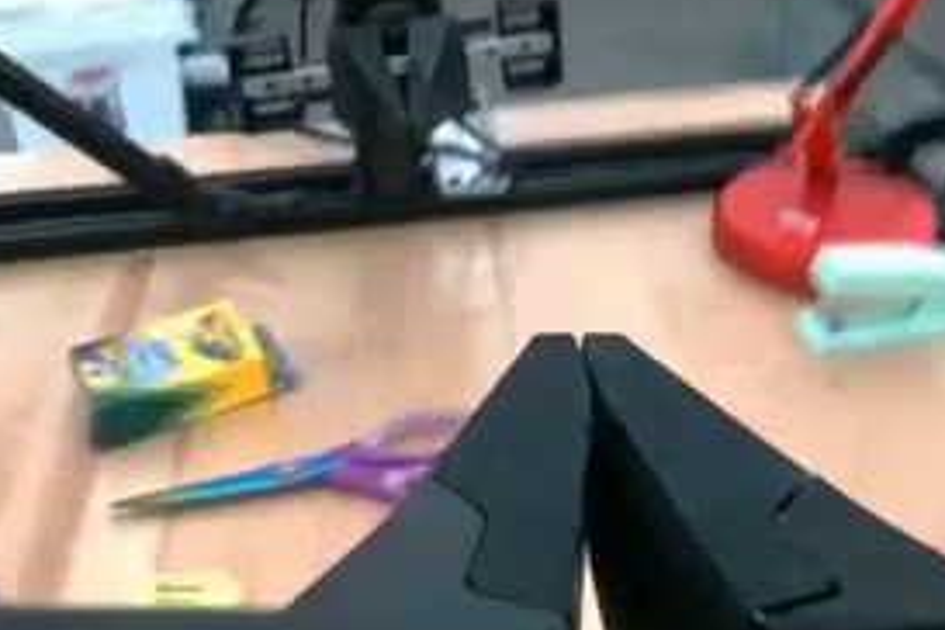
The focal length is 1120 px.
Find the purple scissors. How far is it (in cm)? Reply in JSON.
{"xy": [372, 469], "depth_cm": 57.9}
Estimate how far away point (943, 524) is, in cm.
53.2
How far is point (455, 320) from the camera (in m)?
0.704
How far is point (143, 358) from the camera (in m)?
0.635
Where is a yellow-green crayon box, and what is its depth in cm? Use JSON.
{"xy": [195, 365], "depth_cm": 63.2}
